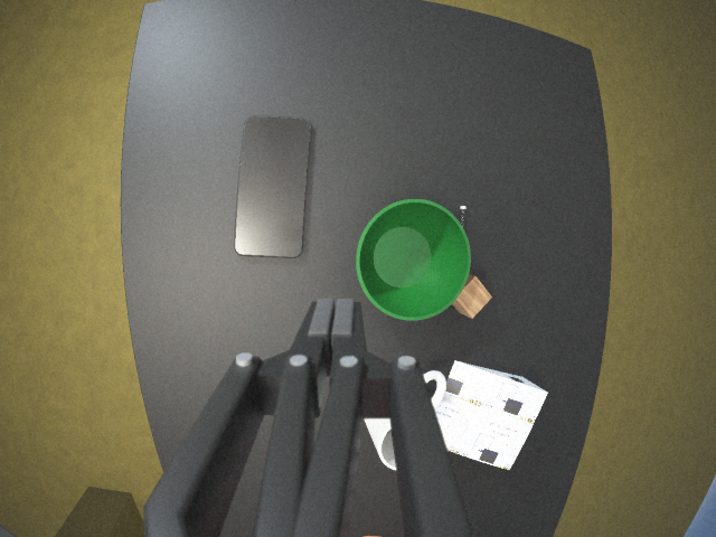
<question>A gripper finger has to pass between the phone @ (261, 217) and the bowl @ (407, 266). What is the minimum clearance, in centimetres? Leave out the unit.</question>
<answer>6</answer>
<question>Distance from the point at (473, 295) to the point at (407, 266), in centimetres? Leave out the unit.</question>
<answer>8</answer>
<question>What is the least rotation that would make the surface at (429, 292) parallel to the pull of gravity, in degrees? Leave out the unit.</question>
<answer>32</answer>
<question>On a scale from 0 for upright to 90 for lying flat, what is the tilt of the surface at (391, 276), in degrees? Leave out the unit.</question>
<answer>89</answer>
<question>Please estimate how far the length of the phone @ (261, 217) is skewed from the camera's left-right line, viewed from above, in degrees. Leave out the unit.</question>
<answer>86</answer>
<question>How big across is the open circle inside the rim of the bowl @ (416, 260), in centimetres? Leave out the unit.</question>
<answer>11</answer>
